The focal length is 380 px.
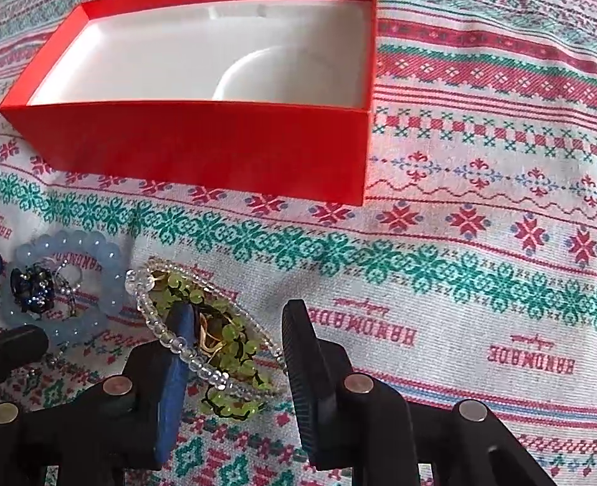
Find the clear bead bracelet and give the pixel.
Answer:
(179, 347)

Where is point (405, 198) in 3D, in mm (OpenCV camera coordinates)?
(47, -19, 162)

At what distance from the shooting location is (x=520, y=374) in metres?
0.123

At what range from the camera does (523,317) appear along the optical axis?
5.18 inches

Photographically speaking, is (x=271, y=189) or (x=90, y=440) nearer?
(x=90, y=440)

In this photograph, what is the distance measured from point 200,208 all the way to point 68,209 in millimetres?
82

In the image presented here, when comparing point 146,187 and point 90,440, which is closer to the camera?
point 90,440

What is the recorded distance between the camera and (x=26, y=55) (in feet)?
0.762

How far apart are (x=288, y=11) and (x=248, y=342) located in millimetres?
154

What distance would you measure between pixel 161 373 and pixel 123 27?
200 millimetres

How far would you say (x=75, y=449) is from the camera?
0.055 metres

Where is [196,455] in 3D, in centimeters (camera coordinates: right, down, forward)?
(-3.5, 8.1, 12.5)

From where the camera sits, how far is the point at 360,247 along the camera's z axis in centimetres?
14.5

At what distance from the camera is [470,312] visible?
135mm

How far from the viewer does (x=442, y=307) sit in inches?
5.34

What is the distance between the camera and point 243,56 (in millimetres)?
163

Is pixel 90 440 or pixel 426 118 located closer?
pixel 90 440

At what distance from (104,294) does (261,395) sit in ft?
0.285
